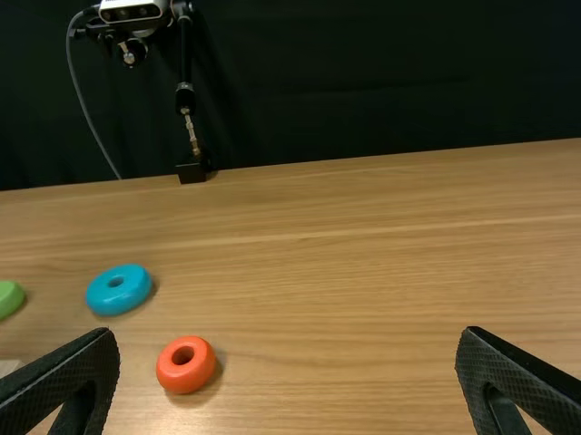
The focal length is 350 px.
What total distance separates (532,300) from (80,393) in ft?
1.09

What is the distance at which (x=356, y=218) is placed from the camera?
441mm

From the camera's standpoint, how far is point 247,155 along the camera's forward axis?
2.488ft

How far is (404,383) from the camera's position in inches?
9.64

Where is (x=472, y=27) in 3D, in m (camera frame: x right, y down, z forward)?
(0.317, -0.324, 0.589)

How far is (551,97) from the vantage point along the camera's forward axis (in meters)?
0.62

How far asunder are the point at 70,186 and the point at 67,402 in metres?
0.70

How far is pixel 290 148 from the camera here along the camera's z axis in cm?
73.8

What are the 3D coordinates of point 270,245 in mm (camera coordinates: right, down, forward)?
(-17, 31, 414)

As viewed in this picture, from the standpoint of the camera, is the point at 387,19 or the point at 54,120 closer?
the point at 387,19

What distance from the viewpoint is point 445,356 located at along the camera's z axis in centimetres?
25.8

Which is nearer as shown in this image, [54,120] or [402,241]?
[402,241]

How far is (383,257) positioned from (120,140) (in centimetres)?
62.7

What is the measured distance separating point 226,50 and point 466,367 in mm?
689

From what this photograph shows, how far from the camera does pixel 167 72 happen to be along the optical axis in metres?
0.66

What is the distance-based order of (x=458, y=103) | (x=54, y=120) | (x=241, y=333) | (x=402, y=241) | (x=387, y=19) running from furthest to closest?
(x=54, y=120)
(x=458, y=103)
(x=387, y=19)
(x=402, y=241)
(x=241, y=333)

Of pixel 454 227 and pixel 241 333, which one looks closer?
pixel 241 333

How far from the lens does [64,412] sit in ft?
0.27

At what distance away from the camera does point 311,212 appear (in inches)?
18.44

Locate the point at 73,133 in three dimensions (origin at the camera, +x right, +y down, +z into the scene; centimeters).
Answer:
(-45.5, -18.4, 75.0)

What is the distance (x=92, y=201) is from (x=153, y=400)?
43.9 cm

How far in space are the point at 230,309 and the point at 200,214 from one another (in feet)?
0.68

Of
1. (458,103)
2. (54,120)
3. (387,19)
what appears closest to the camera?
(387,19)
